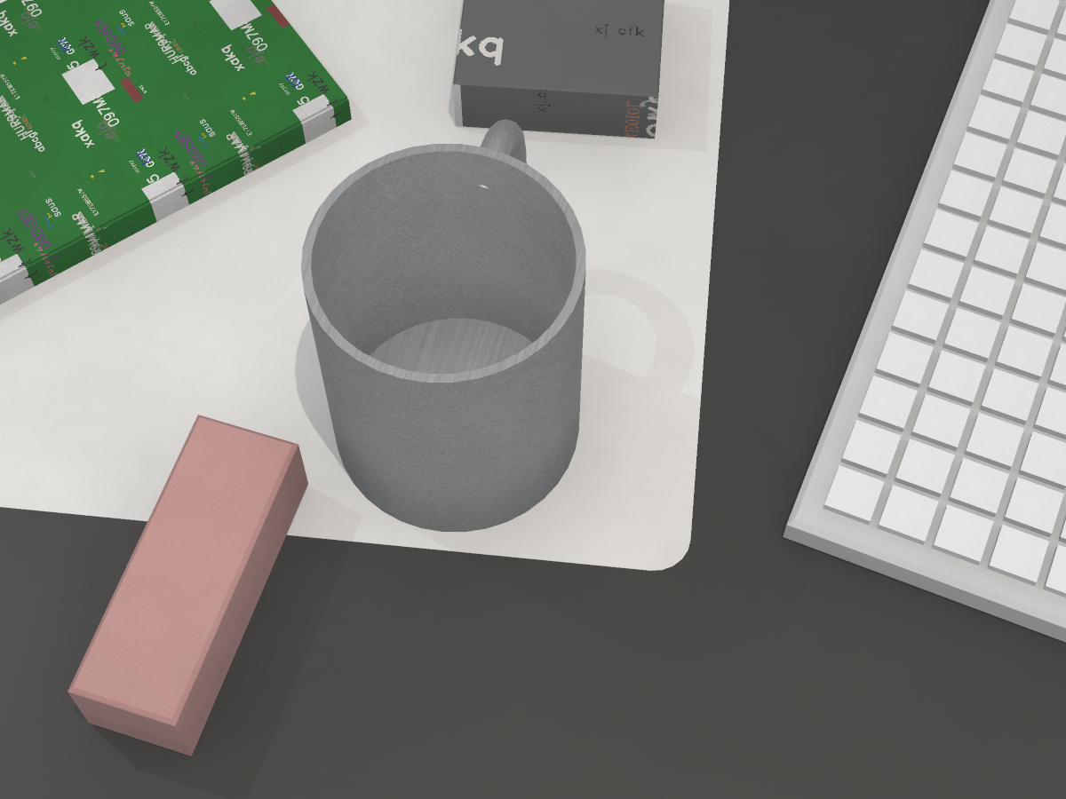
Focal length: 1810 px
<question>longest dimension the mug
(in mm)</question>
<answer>133 millimeters</answer>
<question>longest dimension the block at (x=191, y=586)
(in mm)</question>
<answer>106 millimeters</answer>
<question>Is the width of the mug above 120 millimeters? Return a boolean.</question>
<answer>false</answer>
